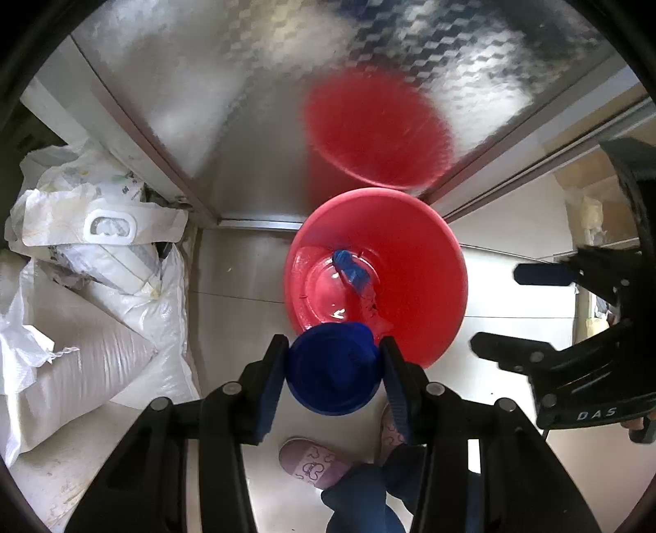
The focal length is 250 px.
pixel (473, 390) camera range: 17.7 inches
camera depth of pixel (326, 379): 3.9 inches
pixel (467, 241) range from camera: 17.2 inches
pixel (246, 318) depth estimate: 15.5 inches
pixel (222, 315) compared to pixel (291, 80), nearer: Pixel (291, 80)
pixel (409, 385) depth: 3.0 inches
